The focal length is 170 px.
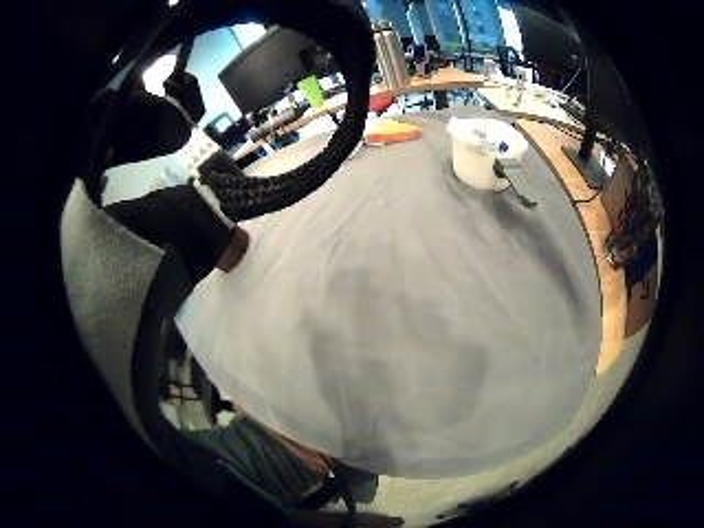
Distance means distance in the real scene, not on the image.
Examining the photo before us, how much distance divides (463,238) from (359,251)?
0.14 meters

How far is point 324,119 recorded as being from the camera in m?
2.06

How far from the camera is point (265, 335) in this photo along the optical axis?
212 millimetres

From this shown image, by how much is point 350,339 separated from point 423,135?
445 mm

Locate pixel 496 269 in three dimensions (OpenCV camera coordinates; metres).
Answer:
(0.158, 0.033, 0.155)

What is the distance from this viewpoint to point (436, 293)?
0.17 meters

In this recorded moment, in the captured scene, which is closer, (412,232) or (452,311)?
(452,311)

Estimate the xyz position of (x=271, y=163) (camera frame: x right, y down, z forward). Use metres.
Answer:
(-0.365, -0.335, 0.655)

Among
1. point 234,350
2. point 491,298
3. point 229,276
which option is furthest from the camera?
point 229,276

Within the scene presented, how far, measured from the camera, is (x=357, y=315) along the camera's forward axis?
7.37 inches

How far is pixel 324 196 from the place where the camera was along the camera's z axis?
0.35 metres

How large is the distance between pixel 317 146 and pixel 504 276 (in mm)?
623

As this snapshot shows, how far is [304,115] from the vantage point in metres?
0.61

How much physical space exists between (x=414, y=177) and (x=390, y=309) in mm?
225

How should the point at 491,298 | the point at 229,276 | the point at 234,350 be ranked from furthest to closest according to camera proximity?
the point at 229,276
the point at 234,350
the point at 491,298

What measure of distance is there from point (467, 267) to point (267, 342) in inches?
11.10

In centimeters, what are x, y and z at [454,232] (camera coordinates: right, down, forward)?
(12.7, -1.1, 19.9)

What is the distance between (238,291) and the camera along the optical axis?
292mm

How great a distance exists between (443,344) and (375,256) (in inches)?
5.21

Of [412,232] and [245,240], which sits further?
[245,240]

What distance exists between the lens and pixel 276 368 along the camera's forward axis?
178 millimetres

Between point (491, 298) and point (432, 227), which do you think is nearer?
point (491, 298)

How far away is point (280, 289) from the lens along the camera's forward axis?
0.25 metres
